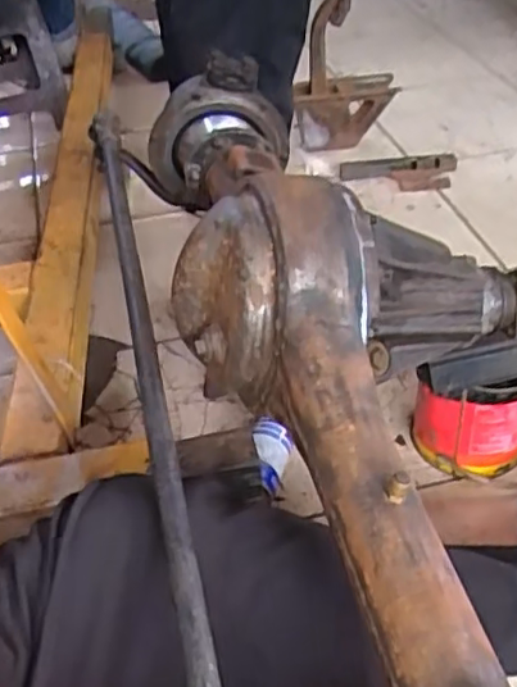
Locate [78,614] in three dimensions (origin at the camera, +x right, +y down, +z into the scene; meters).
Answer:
(-0.118, 0.178, 0.513)

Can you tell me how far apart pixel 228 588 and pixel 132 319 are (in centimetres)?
29.0

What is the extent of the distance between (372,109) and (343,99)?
79mm

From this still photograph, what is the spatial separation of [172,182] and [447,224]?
588 millimetres

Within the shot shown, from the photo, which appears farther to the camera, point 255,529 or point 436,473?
point 436,473

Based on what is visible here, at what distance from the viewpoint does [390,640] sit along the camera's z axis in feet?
1.671

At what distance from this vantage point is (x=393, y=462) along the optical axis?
603 mm

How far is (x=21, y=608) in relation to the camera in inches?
20.56

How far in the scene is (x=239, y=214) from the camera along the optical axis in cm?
76.3

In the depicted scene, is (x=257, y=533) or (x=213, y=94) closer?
(x=257, y=533)

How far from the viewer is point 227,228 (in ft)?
2.455

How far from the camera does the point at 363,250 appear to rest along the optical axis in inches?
28.30

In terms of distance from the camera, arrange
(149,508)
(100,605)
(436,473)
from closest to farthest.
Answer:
(100,605) → (149,508) → (436,473)

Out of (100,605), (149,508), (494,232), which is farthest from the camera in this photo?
(494,232)

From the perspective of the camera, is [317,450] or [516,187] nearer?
[317,450]

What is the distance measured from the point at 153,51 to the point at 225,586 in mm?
1611

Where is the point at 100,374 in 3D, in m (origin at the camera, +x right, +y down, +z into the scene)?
(-0.247, 0.049, 1.214)

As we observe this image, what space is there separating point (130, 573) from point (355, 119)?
129.7 cm

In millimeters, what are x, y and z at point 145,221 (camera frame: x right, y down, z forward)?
(-225, -244, 1537)

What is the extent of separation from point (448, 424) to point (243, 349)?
1.173 feet

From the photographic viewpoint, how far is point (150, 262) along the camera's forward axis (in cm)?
134.2

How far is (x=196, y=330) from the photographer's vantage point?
80.4 centimetres

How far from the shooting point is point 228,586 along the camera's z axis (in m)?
0.604
